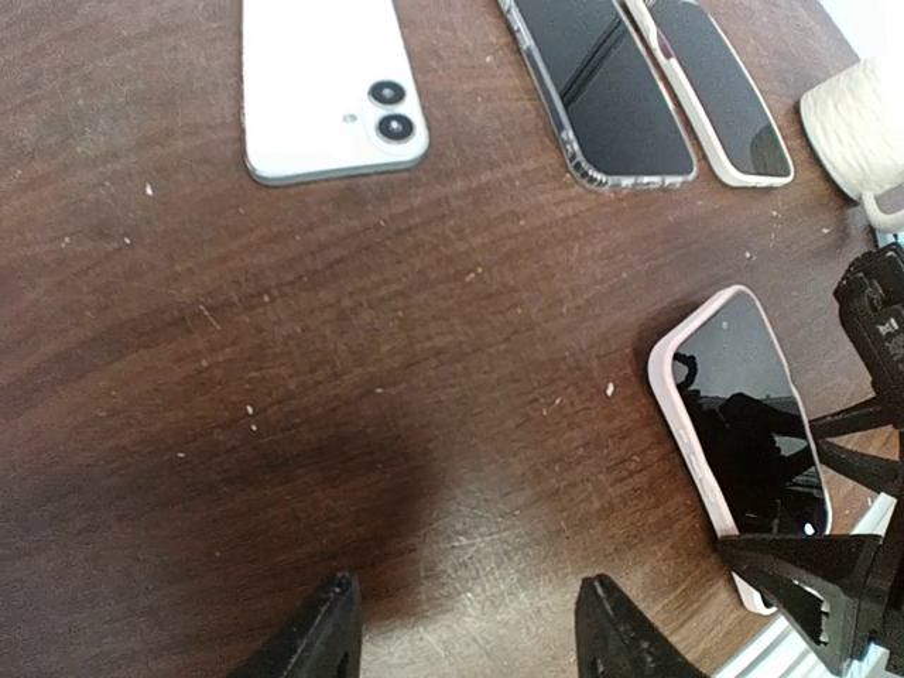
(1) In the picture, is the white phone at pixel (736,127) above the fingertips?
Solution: Yes.
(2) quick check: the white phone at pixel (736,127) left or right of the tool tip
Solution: The white phone at pixel (736,127)? right.
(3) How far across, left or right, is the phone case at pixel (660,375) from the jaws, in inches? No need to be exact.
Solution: Something like 3in to the right.
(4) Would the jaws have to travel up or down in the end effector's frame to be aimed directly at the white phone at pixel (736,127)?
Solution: It's up.
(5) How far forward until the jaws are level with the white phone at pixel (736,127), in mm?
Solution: Something like 197mm.
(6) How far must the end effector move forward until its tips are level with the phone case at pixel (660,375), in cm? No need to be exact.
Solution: Around 10cm to go.
